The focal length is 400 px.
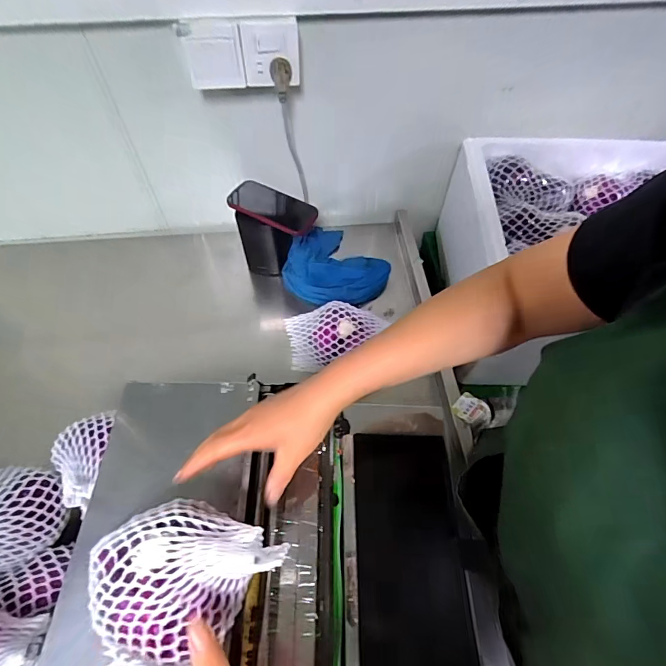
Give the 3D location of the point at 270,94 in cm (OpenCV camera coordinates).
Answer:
(-10.6, -40.4, 67.8)

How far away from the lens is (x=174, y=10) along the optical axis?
61.7 cm

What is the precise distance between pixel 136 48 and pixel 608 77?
0.82m

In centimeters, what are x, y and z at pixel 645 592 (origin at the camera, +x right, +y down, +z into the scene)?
(14.1, 11.7, 18.2)

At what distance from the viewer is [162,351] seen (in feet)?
3.82

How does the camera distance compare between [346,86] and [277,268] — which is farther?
[277,268]

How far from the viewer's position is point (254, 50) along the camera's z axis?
0.60 metres

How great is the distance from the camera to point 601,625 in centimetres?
19.6

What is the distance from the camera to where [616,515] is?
20.3 centimetres

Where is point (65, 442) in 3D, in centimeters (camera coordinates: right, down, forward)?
(-35.8, 14.7, 53.7)

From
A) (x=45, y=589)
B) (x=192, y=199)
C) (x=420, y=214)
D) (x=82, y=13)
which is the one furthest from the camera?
(x=420, y=214)

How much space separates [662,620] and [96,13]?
909mm

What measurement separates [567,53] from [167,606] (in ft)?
3.21

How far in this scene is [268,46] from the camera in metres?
0.60

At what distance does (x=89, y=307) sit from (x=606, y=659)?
1158 mm

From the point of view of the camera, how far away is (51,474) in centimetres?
51.9

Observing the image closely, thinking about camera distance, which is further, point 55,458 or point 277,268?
point 277,268

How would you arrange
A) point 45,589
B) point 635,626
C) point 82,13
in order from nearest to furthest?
point 635,626
point 45,589
point 82,13

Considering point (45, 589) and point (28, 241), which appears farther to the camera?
point (28, 241)

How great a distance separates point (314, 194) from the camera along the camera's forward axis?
2.983ft

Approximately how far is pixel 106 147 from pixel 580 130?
938 mm

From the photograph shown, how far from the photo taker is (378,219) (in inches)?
37.89

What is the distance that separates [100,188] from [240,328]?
0.49 metres
